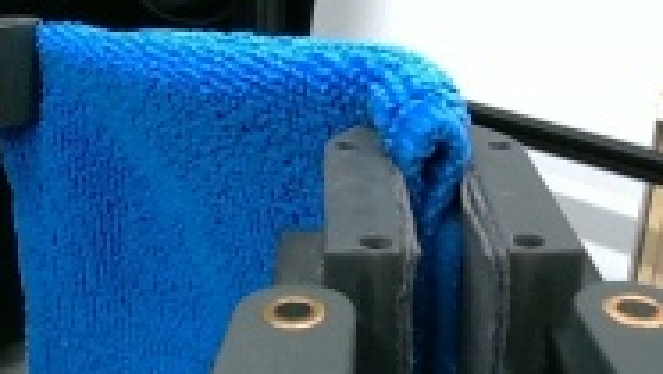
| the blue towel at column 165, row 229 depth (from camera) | 7 inches |
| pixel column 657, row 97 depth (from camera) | 51 inches |
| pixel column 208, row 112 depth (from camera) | 6 inches |
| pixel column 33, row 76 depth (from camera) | 7 inches |
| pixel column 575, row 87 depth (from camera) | 55 inches |
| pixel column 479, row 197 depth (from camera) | 4 inches |
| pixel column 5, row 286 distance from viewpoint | 65 inches |
